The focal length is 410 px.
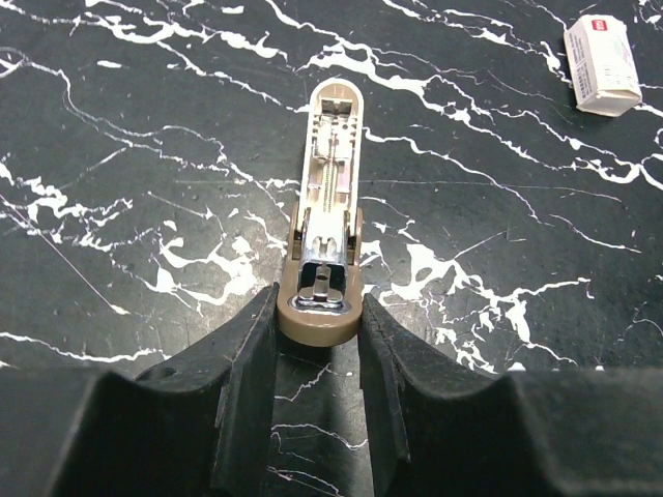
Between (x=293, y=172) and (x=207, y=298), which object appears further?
(x=293, y=172)

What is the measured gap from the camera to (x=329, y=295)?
0.134m

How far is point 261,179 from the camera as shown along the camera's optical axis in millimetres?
184

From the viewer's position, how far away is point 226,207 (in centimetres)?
17.7

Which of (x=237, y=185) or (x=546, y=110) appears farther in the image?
(x=546, y=110)

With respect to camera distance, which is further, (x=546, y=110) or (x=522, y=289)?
(x=546, y=110)

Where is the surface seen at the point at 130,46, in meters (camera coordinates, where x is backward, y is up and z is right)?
(-0.193, 0.098, -0.093)

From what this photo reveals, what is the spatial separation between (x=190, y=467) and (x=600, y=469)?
0.179 ft

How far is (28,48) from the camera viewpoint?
183 millimetres

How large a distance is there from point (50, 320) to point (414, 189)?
0.164 metres

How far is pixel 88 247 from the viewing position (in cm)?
16.1

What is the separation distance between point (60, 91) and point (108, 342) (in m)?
0.115

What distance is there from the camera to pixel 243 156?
18.6 centimetres

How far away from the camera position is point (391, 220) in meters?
0.190

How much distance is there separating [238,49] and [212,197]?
83mm

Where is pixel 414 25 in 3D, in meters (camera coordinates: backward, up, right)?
(-0.231, 0.129, 0.052)

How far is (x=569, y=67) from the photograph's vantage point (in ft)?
0.801
